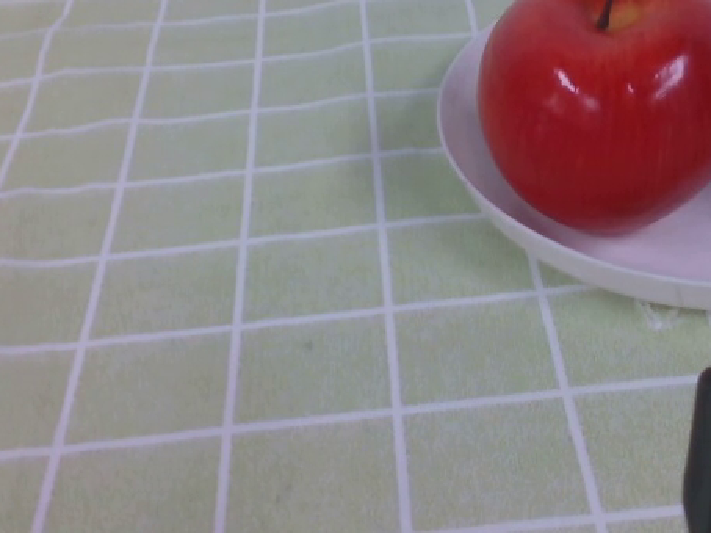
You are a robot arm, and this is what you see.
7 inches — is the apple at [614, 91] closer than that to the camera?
no

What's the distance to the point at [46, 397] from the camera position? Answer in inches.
11.5

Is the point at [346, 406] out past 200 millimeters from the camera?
yes

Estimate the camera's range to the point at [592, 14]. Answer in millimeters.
271

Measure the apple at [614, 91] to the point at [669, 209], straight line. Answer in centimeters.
4.7

